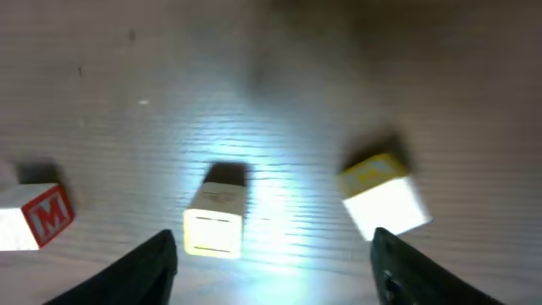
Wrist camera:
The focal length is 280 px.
Prompt: Tell me which way, left or right, the TCP should go for the pale cube at 215,222.
(A) right
(B) left
Response: (B)

Prompt: Along the approach vector, what's the offset from the TCP to the pale cube at 215,222?
(A) 0.046 m
(B) 0.080 m
Response: (A)

